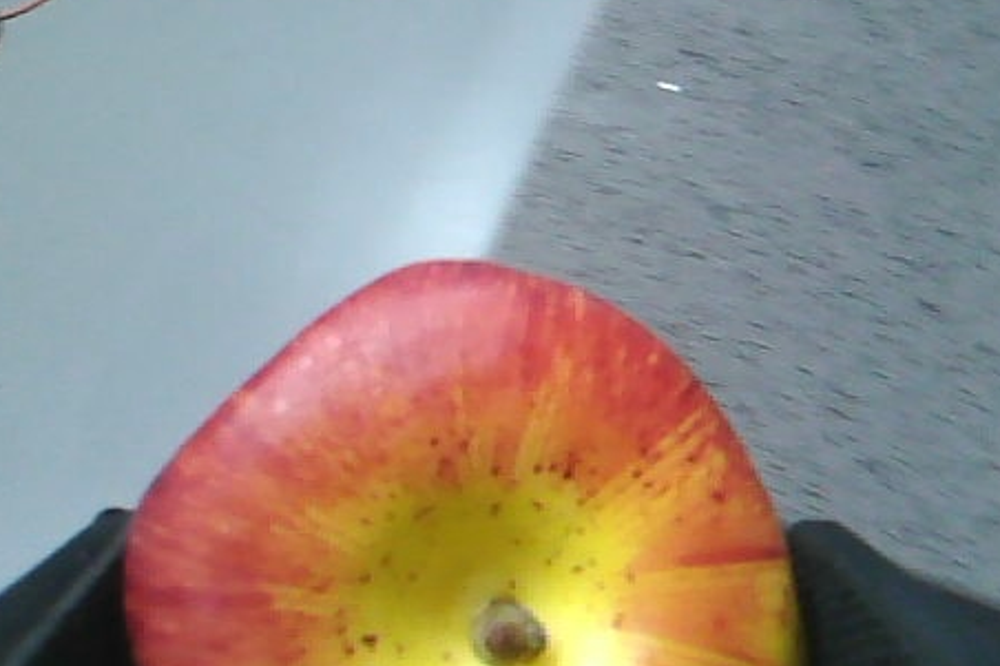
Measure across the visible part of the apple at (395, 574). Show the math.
Real size ~ 6.4 cm
Opposite edges: (127, 574), (790, 574)
Size in pixels = 790 - 127 = 663 px
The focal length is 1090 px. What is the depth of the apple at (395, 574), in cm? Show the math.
Depth = focal length * real size / size in pixels = 1090 * 6.4 / 663 = 10.5 cm
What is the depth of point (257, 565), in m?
0.100
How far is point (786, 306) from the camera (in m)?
0.336
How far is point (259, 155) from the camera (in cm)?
144.7
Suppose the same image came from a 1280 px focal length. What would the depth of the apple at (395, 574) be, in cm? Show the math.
Depth = focal length * real size / size in pixels = 1280 * 6.4 / 663 = 12.4 cm
